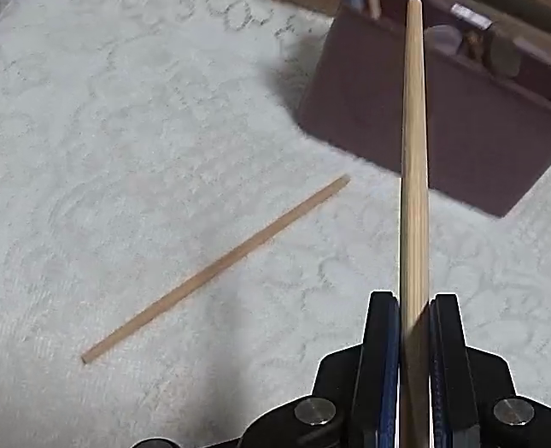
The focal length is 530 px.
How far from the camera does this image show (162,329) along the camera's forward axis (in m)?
0.245

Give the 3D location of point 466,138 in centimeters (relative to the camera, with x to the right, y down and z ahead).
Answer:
(12.8, -5.7, 33.5)

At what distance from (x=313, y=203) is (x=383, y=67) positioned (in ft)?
0.317

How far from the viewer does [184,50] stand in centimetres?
39.0

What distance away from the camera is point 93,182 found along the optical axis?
11.29 inches

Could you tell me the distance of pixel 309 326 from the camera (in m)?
0.270

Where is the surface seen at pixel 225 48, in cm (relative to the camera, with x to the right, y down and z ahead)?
(-4.4, -13.8, 40.7)

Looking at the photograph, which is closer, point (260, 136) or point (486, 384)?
point (486, 384)

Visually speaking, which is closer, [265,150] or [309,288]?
[309,288]

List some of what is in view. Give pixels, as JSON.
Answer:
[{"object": "white lace cloth", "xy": [23, 188]}, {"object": "pale chopstick", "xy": [412, 146]}]

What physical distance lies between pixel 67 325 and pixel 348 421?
186 millimetres

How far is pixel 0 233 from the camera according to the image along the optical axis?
24.7cm

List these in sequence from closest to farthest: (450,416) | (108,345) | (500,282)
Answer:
(450,416) → (108,345) → (500,282)

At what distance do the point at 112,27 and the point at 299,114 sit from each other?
167 mm

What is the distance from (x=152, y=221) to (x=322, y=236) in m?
0.100

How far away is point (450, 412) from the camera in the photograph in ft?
0.254

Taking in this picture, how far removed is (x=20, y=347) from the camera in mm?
216

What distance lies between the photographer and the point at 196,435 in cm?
21.6
